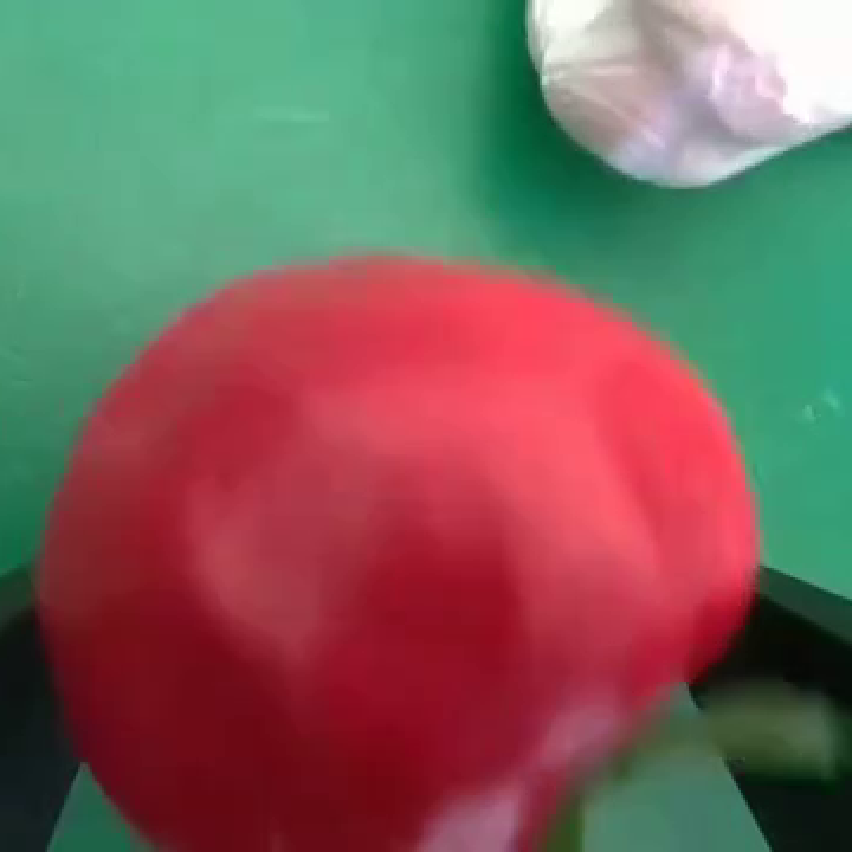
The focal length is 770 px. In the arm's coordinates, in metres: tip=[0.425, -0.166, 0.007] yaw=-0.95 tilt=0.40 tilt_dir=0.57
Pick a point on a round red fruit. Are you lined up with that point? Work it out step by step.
Round red fruit: at (398, 521)
Where the gripper would land: (405, 561)
Error right in the picture ≈ -0.005 m
Error up in the picture ≈ 0.008 m
Picture right, in the arm's axes = (cos(yaw), sin(yaw)) = (cos(-0.95), sin(-0.95)) = (0.582, -0.813)
Picture up, in the arm's axes = (-sin(yaw), cos(yaw)) = (0.813, 0.582)
Move = error right · picture right + error up · picture up = -0.005 · (0.582, -0.813) + 0.008 · (0.813, 0.582) = (0.004, 0.009) m
New position = tip + move = (0.425, -0.166) + (0.004, 0.009) = (0.429, -0.157) m
Length of the move = √(0.004² + 0.009²) = 0.010 m
Lined up (within 0.02 m)? 0.010 < 0.02, so yes
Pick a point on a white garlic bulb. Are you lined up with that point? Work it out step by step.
White garlic bulb: at (746, 86)
Where the gripper would land: (405, 561)
Error right in the picture ≈ 0.034 m
Error up in the picture ≈ 0.054 m
Picture right, in the arm's axes = (cos(yaw), sin(yaw)) = (cos(-0.95), sin(-0.95)) = (0.582, -0.813)
Picture up, in the arm's axes = (-sin(yaw), cos(yaw)) = (0.813, 0.582)
Move = error right · picture right + error up · picture up = 0.034 · (0.582, -0.813) + 0.054 · (0.813, 0.582) = (0.064, 0.004) m
New position = tip + move = (0.425, -0.166) + (0.064, 0.004) = (0.489, -0.162) m
Length of the move = √(0.064² + 0.004²) = 0.064 m
Lined up (within 0.02 m)? 0.064 ≥ 0.02, so no
